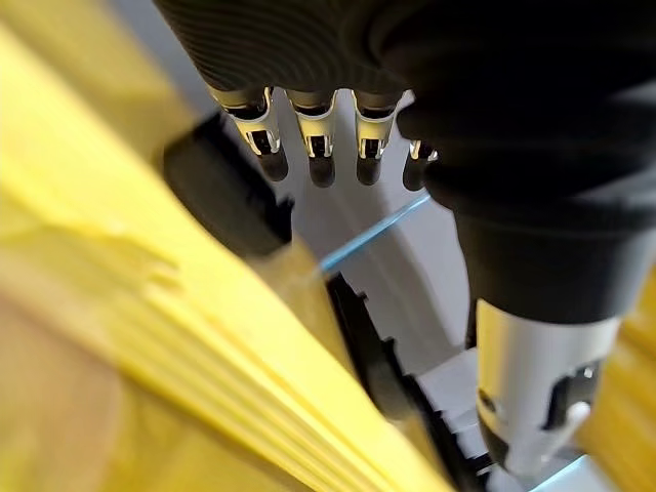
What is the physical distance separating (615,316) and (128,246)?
0.207 m

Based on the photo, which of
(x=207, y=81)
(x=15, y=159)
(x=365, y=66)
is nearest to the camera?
(x=365, y=66)

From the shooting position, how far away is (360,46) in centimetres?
6.1

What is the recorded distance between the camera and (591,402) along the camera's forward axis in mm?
67

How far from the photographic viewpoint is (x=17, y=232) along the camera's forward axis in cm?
14.0

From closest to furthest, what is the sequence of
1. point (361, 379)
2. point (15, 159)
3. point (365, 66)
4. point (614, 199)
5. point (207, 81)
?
1. point (614, 199)
2. point (365, 66)
3. point (207, 81)
4. point (15, 159)
5. point (361, 379)

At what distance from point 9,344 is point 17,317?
0.041 feet

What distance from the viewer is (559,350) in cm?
6.0

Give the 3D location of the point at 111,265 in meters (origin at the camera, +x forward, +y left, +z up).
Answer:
(0.167, 0.116, -0.001)

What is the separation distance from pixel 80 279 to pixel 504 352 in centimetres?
18.2

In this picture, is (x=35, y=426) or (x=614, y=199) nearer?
(x=614, y=199)

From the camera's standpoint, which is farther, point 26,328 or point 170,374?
point 170,374

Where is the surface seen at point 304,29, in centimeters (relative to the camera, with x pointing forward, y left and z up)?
(6.3, 0.6, 4.6)

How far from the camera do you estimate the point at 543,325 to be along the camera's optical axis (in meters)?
0.059

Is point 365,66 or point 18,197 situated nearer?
point 365,66

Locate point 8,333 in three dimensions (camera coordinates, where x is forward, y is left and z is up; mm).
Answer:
(124, 127, -27)

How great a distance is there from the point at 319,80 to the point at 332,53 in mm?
10

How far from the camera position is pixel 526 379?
66 millimetres

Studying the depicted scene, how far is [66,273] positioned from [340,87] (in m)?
0.154

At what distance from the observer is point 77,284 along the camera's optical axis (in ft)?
0.506

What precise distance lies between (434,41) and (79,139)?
0.761ft

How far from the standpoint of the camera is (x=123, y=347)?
0.544 ft

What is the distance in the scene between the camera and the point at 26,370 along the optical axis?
0.124m
